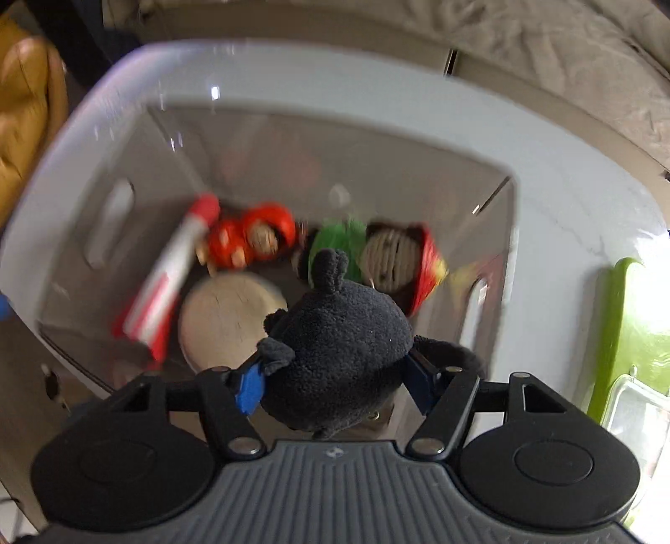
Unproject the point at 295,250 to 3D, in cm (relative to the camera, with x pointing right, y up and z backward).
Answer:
(-3.8, 2.9, -29.2)

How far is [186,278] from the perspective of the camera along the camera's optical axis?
292 mm

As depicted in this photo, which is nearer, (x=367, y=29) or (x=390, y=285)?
(x=390, y=285)

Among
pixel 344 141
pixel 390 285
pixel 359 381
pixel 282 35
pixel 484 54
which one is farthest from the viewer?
pixel 282 35

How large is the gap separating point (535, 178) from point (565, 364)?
0.240m

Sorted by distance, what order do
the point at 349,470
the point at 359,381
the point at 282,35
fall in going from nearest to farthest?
the point at 349,470 → the point at 359,381 → the point at 282,35

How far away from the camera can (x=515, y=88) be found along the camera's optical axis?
633 millimetres

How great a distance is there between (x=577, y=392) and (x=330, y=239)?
13.13 inches

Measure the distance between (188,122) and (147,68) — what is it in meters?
0.438

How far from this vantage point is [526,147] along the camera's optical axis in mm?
352

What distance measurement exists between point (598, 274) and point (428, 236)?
283 millimetres

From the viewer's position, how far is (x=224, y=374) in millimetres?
86

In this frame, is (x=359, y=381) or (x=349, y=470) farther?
(x=359, y=381)

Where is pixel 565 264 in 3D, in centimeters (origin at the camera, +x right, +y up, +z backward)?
(28.2, 2.1, -30.6)

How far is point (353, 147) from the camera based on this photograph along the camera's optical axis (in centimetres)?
20.6

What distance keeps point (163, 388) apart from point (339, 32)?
3.133 feet

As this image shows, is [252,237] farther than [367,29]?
No

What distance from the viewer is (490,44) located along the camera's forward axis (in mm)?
542

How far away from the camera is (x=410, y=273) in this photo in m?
0.234

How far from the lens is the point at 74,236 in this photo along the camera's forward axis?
0.183 m

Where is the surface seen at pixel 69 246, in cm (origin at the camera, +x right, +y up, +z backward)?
(-21.1, 2.8, -17.9)

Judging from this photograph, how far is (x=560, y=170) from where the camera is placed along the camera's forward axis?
343mm

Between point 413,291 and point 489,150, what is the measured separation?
0.257m
